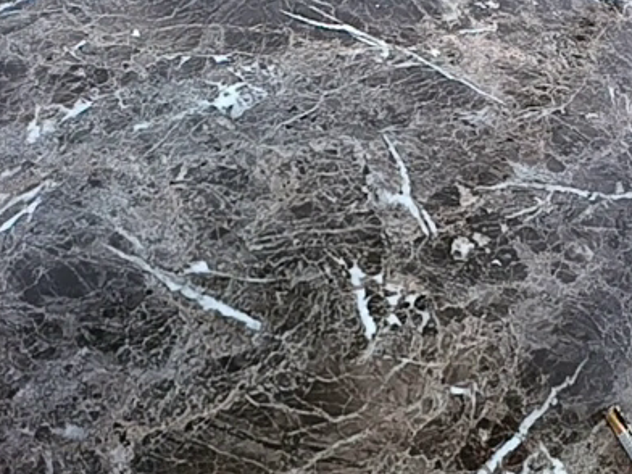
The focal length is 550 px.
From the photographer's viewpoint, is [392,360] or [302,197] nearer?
[392,360]

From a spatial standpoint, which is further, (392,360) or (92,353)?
(392,360)

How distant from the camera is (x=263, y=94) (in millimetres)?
328

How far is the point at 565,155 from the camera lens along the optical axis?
14.28 inches

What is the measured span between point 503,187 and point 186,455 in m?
0.242

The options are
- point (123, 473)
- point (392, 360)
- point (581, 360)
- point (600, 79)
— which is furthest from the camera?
point (600, 79)

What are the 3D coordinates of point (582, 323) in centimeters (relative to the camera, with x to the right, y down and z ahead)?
(15.8, 5.0, 29.8)

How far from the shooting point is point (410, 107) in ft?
1.145

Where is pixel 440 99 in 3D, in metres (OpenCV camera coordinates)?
(0.084, -0.093, 0.359)

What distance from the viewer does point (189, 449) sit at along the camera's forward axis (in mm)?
224

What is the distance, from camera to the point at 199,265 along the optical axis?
26.6 cm

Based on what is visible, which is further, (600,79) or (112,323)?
(600,79)

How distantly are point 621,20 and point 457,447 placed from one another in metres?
0.486

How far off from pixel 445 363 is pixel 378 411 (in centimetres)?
4.5

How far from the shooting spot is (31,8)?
0.328m

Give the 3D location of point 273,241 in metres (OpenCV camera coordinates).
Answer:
(-0.022, 0.002, 0.282)

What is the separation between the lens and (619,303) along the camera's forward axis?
0.312 meters

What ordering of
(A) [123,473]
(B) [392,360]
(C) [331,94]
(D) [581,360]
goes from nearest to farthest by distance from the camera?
(A) [123,473] → (B) [392,360] → (D) [581,360] → (C) [331,94]

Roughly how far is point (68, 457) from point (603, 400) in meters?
0.279

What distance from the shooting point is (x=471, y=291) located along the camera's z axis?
293 mm

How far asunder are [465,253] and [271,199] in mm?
112

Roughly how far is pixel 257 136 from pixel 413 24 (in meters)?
0.171

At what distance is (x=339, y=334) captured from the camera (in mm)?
265
